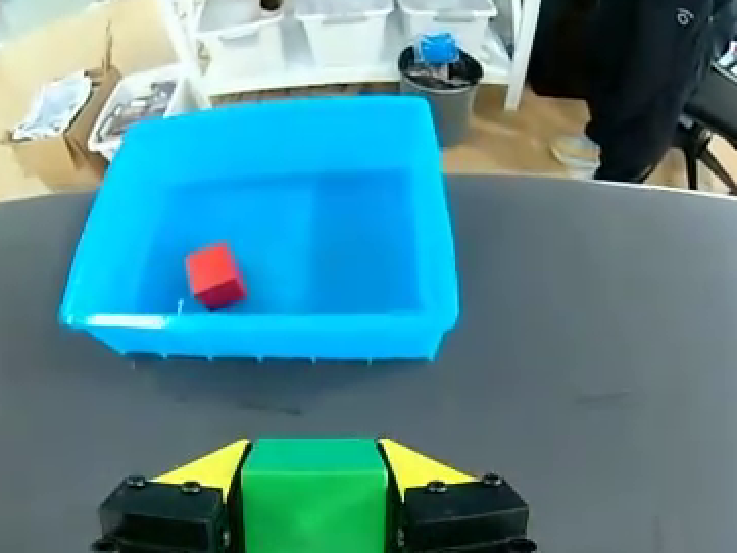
(1) Along the viewing direction, how far away is the box located at (254, 254)? Answer in a sentence.
Solution: The box located at (254, 254) sits about 29.9 cm away.
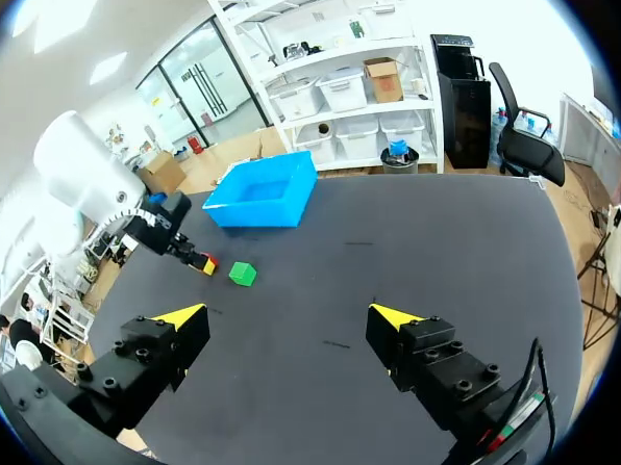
(2) Along the viewing direction, how far away is point (253, 196)? Answer in a sentence.
Solution: Point (253, 196) sits about 54.5 cm away.
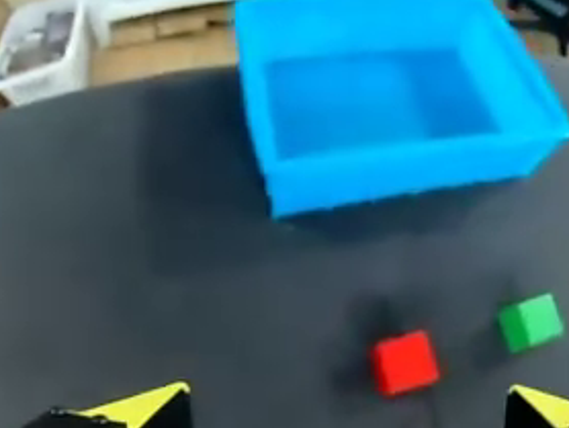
(3) Along the viewing direction, how far away is the box located at (402, 173)? Answer in a sentence.
Solution: The box located at (402, 173) sits about 28.1 cm away.
